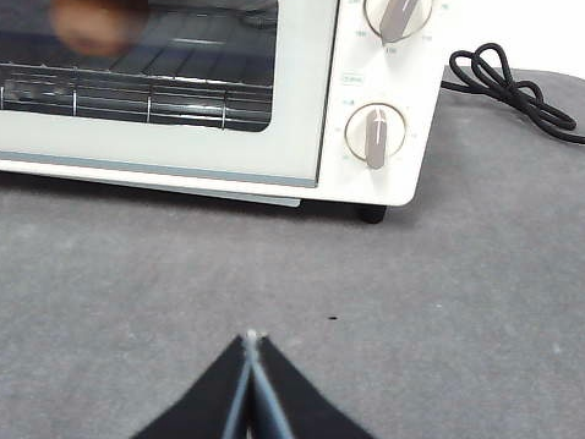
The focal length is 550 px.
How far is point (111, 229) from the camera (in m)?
0.376
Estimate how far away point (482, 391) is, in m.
0.276
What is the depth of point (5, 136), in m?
0.373
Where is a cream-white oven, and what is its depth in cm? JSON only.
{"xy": [261, 75], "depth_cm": 33.3}
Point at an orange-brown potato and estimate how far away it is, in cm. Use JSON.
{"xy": [100, 16], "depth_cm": 32.4}
